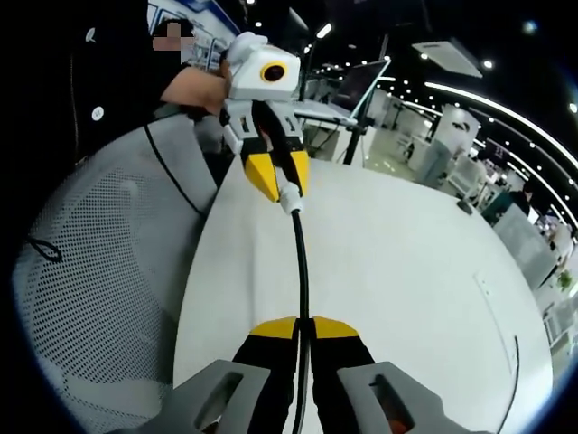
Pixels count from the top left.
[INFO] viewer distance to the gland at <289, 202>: 16.6 centimetres.
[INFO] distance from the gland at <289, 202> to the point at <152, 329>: 20.2 centimetres.
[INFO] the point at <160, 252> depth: 19.3 centimetres.
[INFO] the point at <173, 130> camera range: 24.1 centimetres.
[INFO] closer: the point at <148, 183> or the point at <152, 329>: The point at <152, 329>.
